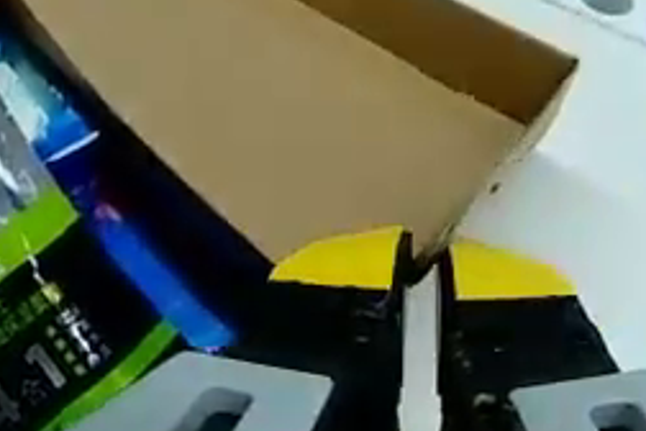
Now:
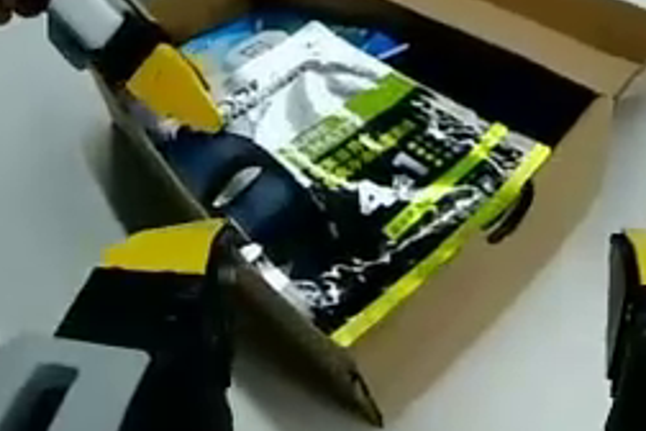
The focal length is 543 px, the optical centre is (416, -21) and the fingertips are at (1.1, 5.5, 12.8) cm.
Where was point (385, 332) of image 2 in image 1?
out of view
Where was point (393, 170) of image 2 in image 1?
[24, 371]
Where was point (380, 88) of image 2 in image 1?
[29, 221]
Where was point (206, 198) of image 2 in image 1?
out of view
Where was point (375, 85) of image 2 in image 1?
[23, 216]
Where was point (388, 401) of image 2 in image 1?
out of view
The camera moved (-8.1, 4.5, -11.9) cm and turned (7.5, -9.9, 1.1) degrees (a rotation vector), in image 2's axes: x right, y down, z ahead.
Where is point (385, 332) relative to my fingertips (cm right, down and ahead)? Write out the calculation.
In image 1: out of view, so can't triangulate
Depth by eye ≈ 14.0 cm
Right of the camera ≈ -0.9 cm
Down from the camera ≈ 10.7 cm
Offset = (right, down, depth) - fingertips = (-0.9, 10.7, 14.0) - (1.1, 5.5, 12.8) = (-2.0, 5.2, 1.2) cm
Between the fingers? no
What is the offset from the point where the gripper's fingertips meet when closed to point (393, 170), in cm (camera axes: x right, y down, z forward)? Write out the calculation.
In image 1: (24, 371)
Lens distortion: too large to triangulate
Depth by eye ≈ 21.2 cm
Right of the camera ≈ -0.9 cm
Down from the camera ≈ 7.8 cm
Offset = (right, down, depth) - fingertips = (-0.9, 7.8, 21.2) - (1.1, 5.5, 12.8) = (-2.0, 2.3, 8.4) cm
Between the fingers? no
